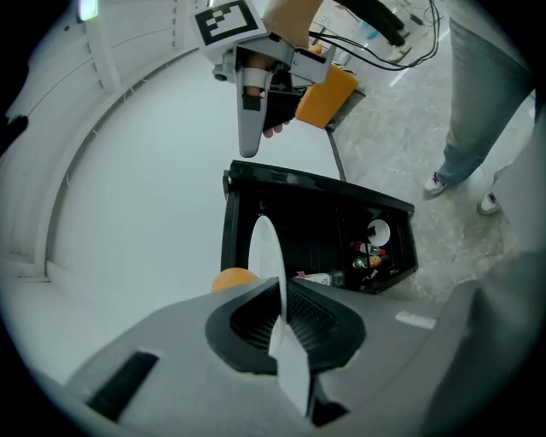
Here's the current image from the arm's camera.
**distance from camera to point column 390, row 184?**
approximately 0.779 metres

**distance from camera to point column 261, row 195?**
approximately 0.368 metres

**distance from camera to point column 187, row 140?**
approximately 0.780 metres

**distance from camera to point column 215, row 189?**
approximately 0.749 metres

**distance from camera to point column 159, row 188?**
approximately 0.635 metres

